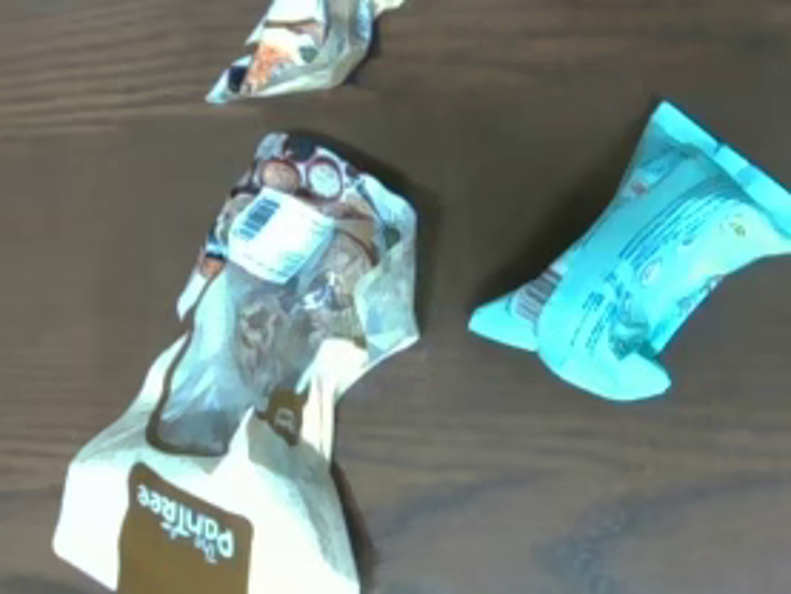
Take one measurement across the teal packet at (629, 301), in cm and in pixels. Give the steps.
Physical span ~ 11.5 cm
Edge pixels: (560, 378), (751, 166)
Span in pixels = sqrt((751 - 560)**2 + (378 - 166)**2) = 285 px
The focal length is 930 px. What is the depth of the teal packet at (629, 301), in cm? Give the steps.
Distance from the camera = focal length * physical span / span in pixels = 930 * 11.5 / 285 = 37.5 cm
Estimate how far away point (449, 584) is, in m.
0.379
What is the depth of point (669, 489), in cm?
36.3
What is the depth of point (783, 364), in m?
0.363
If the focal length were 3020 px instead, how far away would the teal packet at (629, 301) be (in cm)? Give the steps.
Distance from the camera = focal length * physical span / span in pixels = 3020 * 11.5 / 285 = 121.9 cm
